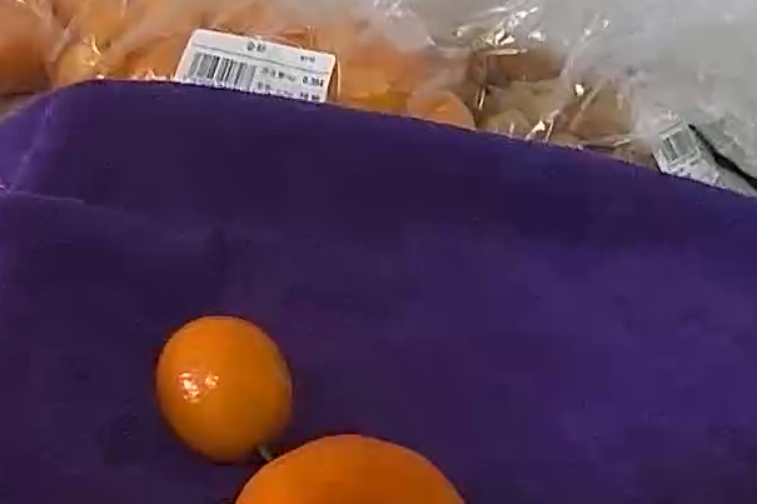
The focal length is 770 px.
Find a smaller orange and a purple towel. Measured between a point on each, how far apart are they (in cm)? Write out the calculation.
Smaller orange: at (224, 388), depth ≈ 16.7 cm
Purple towel: at (491, 300), depth ≈ 24.2 cm
Offset across the image ≈ 7.6 cm
Depth offset = 24.2 - 16.7 = 7.5 cm
Straight-line distance = √(offset across the image² + depth offset²) = √(7.6² + 7.5²) = 10.7 cm
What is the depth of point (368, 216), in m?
0.244
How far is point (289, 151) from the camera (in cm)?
23.4
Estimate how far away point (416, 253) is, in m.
0.247
